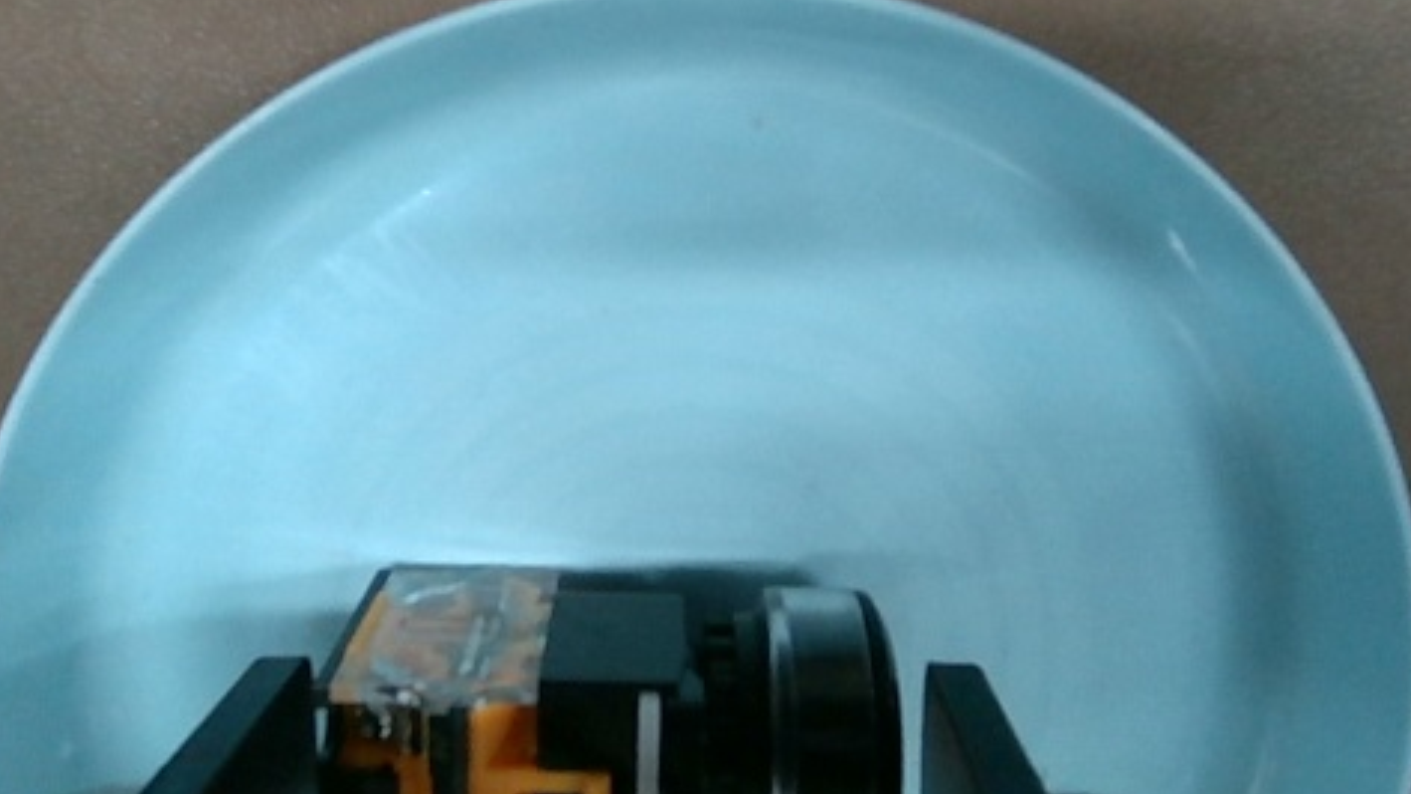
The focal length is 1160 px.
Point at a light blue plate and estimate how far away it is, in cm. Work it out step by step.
Pixel: (630, 270)
Opposite edges: (15, 400), (1389, 445)
Apparent size = √((1389 − 15)² + (445 − 400)²) = 1375 px
True size ≈ 16.8 cm
Distance from the camera = focal length × true size / apparent size = 1160 × 16.8 / 1375 = 14.2 cm
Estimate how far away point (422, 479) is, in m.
0.15
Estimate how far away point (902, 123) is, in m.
0.14
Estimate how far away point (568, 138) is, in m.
0.14
